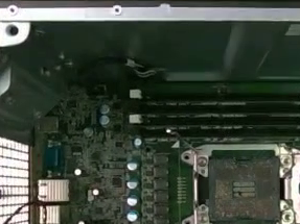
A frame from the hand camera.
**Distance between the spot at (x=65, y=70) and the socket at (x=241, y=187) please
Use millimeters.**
164 mm.

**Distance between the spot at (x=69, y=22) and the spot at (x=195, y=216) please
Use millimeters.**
187 mm.

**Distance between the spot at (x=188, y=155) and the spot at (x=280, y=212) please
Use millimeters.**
90 mm.

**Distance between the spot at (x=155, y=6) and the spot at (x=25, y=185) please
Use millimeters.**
169 mm.

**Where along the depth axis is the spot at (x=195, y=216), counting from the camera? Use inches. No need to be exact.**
13 in.

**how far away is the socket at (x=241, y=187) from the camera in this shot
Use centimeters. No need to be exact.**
33 cm.

